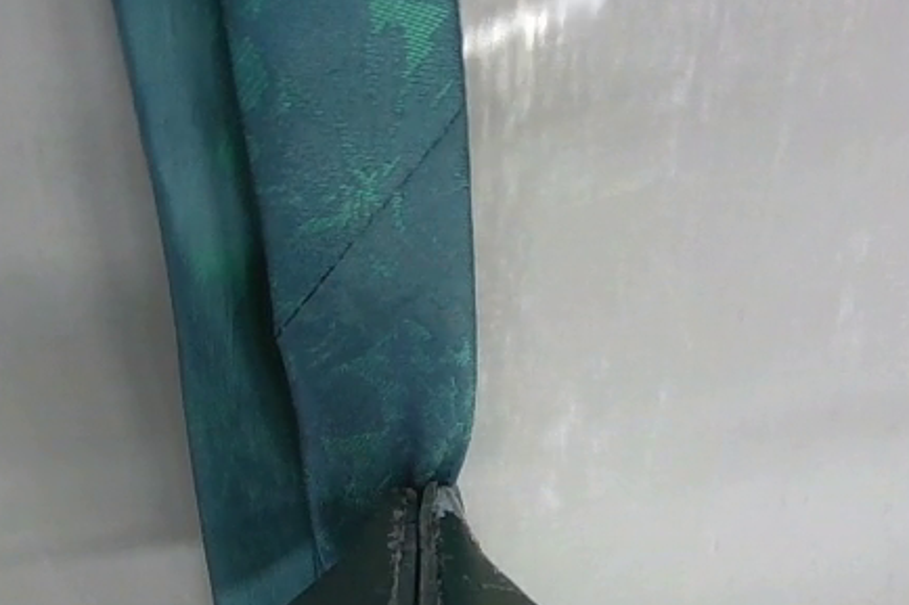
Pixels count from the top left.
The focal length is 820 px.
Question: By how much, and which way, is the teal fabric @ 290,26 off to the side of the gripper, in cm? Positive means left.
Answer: +1.9

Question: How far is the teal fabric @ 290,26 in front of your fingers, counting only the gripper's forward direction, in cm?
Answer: 3.1

